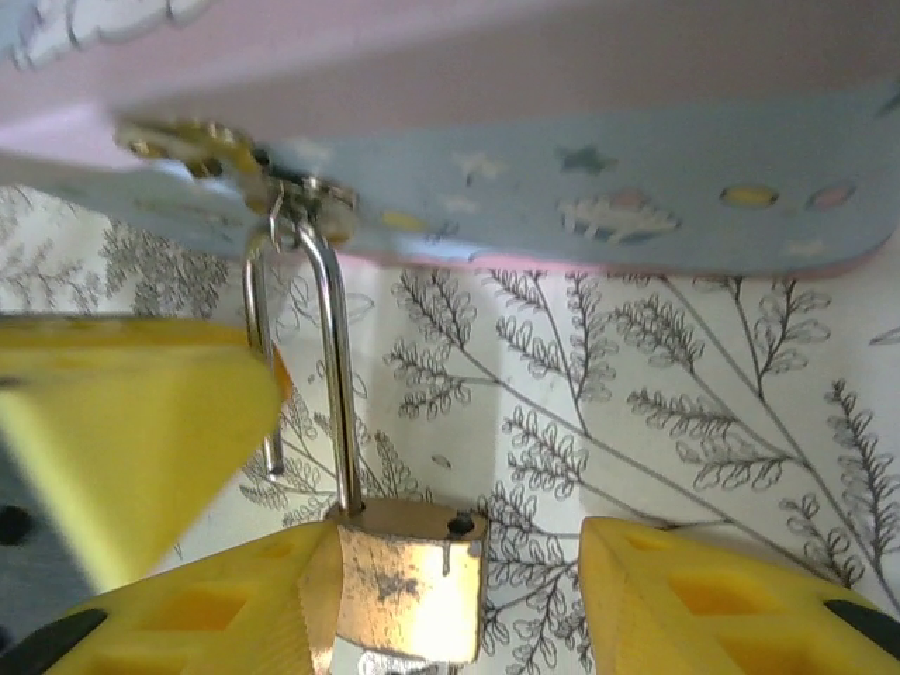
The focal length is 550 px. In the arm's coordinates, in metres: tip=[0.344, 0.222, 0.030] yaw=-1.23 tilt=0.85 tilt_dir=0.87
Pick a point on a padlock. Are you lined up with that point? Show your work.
Padlock: at (414, 556)
Going straight down, the gripper lands at: (476, 543)
Gap right in the image ≈ -0.010 m
Gap up in the image ≈ -0.002 m
Image right, in the arm's axes = (cos(yaw), sin(yaw)) = (cos(-1.23), sin(-1.23)) = (0.334, -0.942)
Image up, in the arm's axes = (-sin(yaw), cos(yaw)) = (0.942, 0.334)
Move = gap right × image right + gap up × image up = -0.010 × (0.334, -0.942) + (-0.002) × (0.942, 0.334) = (-0.005, 0.009) m
New position = tip + move = (0.344, 0.222) + (-0.005, 0.009) = (0.339, 0.231) m
Distance to move = √((-0.005)² + 0.009²) = 0.010 m
Lined up (within 0.02 m)? 0.010 < 0.02, so yes
